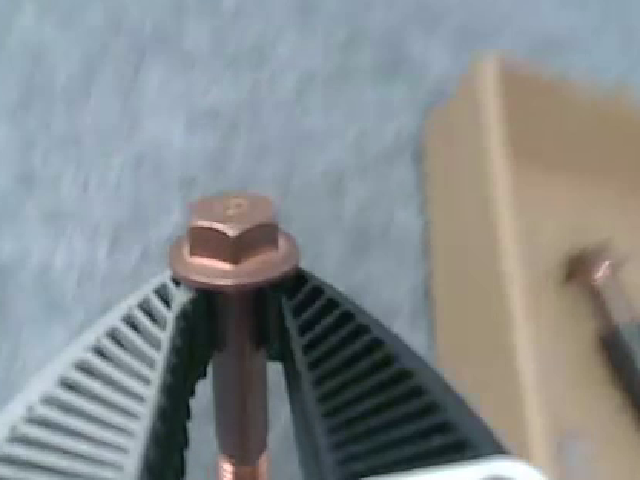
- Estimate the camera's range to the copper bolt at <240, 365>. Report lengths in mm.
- roughly 122 millimetres
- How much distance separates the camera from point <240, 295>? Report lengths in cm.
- roughly 11.6 centimetres
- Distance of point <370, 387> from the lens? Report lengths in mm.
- roughly 98 millimetres
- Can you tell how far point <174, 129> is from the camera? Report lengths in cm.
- roughly 19.5 centimetres
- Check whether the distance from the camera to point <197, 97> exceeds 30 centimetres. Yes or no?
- no
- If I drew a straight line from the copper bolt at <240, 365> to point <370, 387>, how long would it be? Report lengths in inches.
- roughly 1.3 inches
